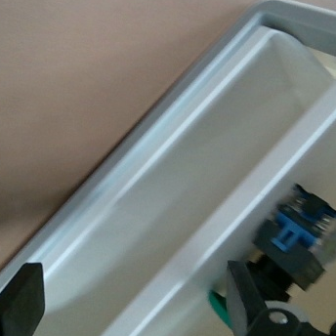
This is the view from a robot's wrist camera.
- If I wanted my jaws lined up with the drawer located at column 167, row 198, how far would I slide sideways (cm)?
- right by 1.5 centimeters
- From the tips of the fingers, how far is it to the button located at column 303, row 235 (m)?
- 0.079 meters
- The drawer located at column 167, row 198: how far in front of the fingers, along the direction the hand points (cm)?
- 8.4 centimeters
